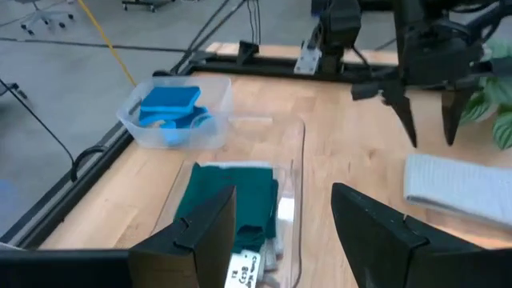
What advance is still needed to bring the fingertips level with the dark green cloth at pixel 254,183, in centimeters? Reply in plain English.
Along the gripper's pointing direction, the dark green cloth at pixel 254,183 lies ahead of the fingertips by 23.1 centimeters.
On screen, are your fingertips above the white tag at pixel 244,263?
Yes.
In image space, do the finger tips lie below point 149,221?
No.
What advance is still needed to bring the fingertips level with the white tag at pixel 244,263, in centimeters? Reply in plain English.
Along the gripper's pointing direction, the white tag at pixel 244,263 lies ahead of the fingertips by 14.9 centimeters.
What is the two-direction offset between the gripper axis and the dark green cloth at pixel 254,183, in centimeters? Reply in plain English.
The alignment correction needed for the dark green cloth at pixel 254,183 in the tool frame is 1.6 centimeters left and 11.9 centimeters down.
